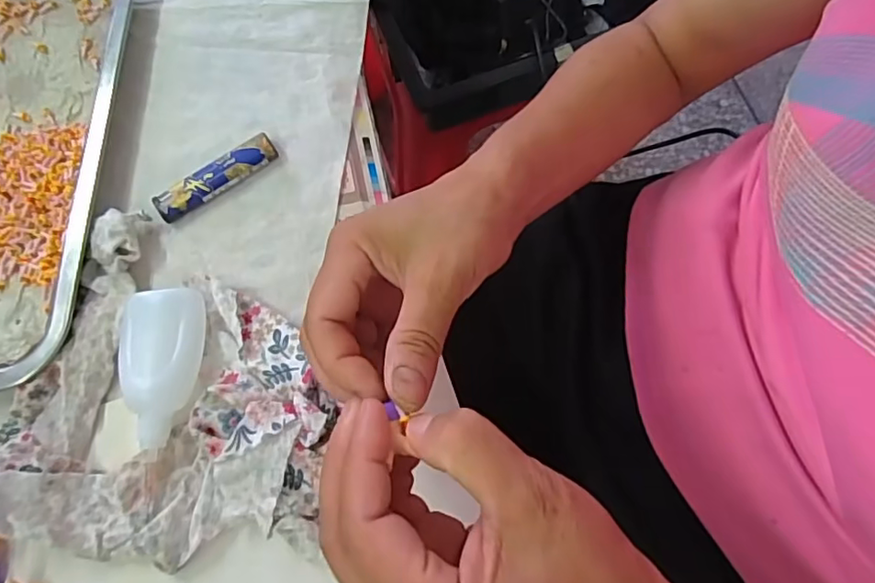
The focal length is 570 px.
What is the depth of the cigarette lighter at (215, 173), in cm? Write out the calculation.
Edge pixels: (156, 214), (272, 143)
Physical size ≈ 8.6 cm
Size in the image = √((272 − 156)² + (214 − 143)²) = 136 px
Distance from the camera = focal length × physical size / size in the image = 570 × 8.6 / 136 = 36.0 cm
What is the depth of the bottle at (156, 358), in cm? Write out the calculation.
Edge pixels: (158, 289), (157, 447)
Physical size ≈ 8.5 cm
Size in the image = √((158 − 157)² + (447 − 289)²) = 158 px
Distance from the camera = focal length × physical size / size in the image = 570 × 8.5 / 158 = 30.7 cm
